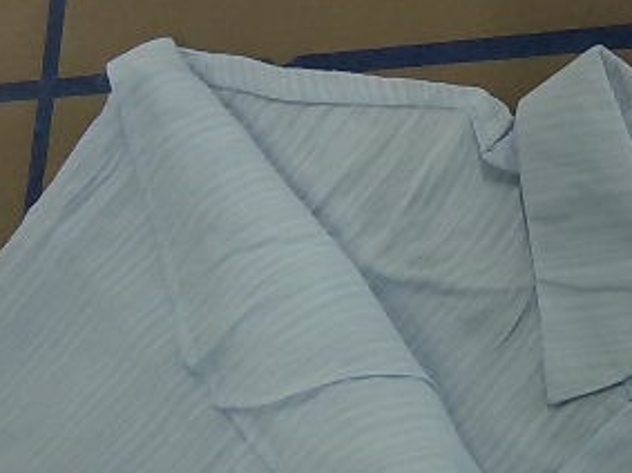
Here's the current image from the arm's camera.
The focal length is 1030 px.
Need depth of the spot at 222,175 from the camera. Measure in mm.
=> It's roughly 460 mm from the lens.
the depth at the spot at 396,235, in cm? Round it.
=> Roughly 42 cm.
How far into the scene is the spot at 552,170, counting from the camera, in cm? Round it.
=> 39 cm or so.
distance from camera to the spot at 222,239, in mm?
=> Approximately 453 mm.
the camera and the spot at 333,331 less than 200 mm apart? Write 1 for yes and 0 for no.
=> 0
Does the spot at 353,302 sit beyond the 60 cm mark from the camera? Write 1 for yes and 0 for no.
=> 0
